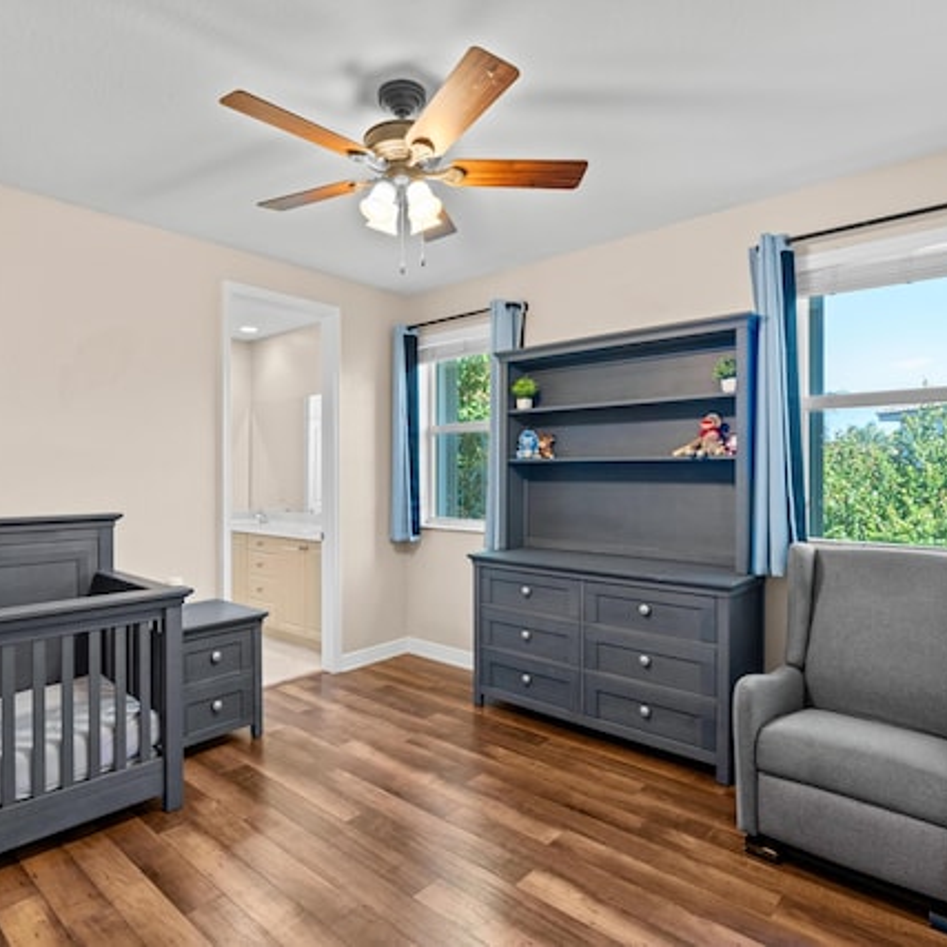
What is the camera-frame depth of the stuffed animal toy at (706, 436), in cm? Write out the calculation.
Opposite edges: (672, 451), (732, 451)
True span across the line of sight ≈ 28.7 cm
Apparent span = 732 - 672 = 60 px
Focal length ≈ 680 px
Depth = focal length * true span / apparent span = 680 * 28.7 / 60 = 325.3 cm
